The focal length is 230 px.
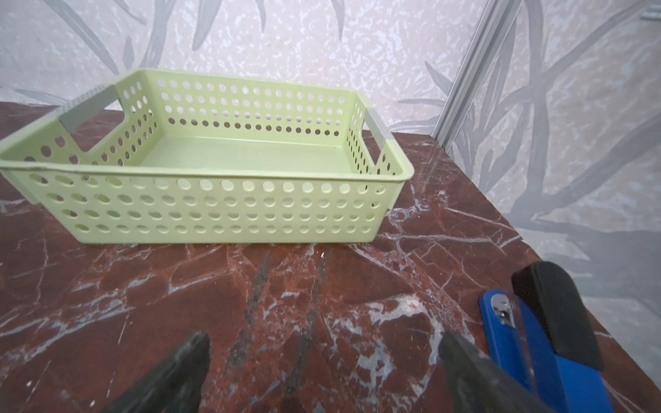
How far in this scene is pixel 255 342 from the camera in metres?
0.165

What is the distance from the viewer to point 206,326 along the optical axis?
0.556 feet

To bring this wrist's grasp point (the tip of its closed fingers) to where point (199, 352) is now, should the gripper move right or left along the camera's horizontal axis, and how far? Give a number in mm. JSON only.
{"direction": "left", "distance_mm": 45}

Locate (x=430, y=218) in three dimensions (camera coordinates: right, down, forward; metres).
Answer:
(0.133, 0.013, 0.285)

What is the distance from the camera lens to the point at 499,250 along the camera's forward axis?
0.856 ft

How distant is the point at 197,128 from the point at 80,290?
0.232 metres

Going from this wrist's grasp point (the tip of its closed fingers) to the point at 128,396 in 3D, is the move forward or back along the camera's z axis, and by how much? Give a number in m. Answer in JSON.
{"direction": "back", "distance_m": 0.030}

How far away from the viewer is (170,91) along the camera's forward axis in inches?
12.11

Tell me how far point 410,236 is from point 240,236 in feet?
0.586

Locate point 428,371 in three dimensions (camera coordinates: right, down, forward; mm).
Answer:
(76, 109, 166)

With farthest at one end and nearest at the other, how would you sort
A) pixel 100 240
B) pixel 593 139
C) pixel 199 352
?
pixel 593 139, pixel 100 240, pixel 199 352

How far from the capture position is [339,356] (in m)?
0.166

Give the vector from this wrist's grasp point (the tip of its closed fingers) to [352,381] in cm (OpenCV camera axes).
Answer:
(2.2, 5.8, 6.2)

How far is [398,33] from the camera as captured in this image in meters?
0.391

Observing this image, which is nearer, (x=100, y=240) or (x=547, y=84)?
(x=100, y=240)

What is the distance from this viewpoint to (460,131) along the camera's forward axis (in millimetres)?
460

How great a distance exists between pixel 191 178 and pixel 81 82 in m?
0.422

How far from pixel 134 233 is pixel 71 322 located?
0.220 feet

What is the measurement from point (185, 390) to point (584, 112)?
0.435 meters

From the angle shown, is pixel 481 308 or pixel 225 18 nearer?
pixel 481 308

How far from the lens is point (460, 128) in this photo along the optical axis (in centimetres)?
46.0

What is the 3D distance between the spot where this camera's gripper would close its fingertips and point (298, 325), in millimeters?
91

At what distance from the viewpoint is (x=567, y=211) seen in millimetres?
286

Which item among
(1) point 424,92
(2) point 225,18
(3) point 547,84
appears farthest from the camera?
(1) point 424,92

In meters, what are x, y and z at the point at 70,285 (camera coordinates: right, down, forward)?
(-0.192, 0.056, 0.178)

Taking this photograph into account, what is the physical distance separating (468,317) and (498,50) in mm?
411

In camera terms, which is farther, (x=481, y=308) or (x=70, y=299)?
(x=481, y=308)
